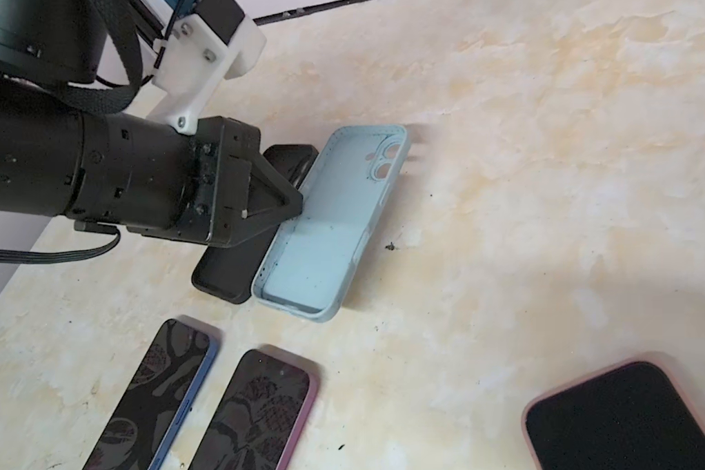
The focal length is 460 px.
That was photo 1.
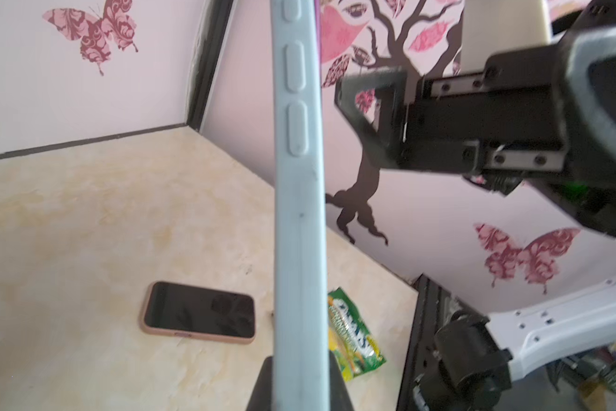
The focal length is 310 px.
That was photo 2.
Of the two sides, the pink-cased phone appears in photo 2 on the left.
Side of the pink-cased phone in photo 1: right.
